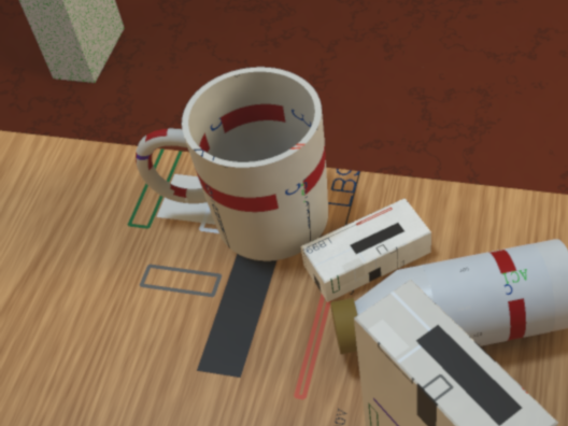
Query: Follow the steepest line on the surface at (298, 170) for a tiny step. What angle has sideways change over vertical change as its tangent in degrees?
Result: 1
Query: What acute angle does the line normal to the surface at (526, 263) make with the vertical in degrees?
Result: 4
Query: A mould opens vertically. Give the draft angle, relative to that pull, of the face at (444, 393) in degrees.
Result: 90
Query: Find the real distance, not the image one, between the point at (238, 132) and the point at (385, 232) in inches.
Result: 4.6
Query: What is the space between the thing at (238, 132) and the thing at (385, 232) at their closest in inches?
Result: 0.4
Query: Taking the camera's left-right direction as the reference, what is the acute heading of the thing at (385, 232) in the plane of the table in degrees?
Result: 26
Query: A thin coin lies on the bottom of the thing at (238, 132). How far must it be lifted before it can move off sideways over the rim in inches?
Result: 3.5
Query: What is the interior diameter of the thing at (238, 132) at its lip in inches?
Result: 2.9
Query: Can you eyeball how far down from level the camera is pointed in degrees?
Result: 50
